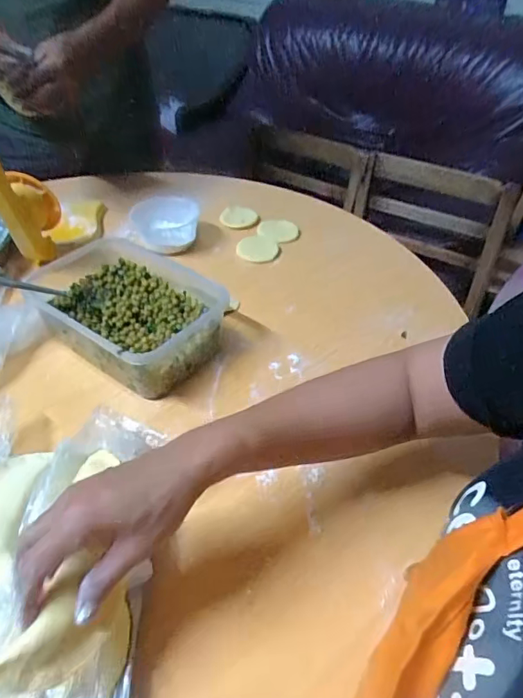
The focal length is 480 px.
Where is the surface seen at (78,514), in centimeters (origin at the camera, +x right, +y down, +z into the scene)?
(-11.7, 10.6, 30.7)

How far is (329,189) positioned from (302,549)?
99.3 centimetres

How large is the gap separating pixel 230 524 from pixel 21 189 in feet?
1.752

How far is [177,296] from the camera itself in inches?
25.12

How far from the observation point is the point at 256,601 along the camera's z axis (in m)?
0.413

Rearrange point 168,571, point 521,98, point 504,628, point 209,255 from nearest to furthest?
point 504,628 < point 168,571 < point 209,255 < point 521,98

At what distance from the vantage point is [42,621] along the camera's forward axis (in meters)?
0.308

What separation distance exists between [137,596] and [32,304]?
0.398 metres

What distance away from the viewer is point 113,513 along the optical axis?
31.0cm

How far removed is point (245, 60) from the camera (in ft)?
2.323

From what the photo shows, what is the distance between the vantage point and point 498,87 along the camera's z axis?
4.812 ft

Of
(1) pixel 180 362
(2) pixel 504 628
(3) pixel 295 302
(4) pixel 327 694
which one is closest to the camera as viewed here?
(2) pixel 504 628

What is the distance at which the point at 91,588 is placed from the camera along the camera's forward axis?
31.6cm

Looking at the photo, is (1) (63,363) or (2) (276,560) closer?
(2) (276,560)

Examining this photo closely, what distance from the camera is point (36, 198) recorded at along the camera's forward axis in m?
0.685

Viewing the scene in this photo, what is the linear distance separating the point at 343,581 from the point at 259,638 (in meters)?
0.086

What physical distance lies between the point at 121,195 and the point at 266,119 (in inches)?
14.05

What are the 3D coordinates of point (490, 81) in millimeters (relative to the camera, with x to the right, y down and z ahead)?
(694, -808, 1455)

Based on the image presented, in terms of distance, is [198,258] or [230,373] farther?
[198,258]

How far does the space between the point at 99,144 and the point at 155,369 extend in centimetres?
56.4

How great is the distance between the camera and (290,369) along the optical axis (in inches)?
23.90

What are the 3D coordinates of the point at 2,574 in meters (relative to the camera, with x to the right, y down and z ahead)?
(-0.211, 0.183, 0.390)

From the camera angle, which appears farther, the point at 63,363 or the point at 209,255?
the point at 209,255
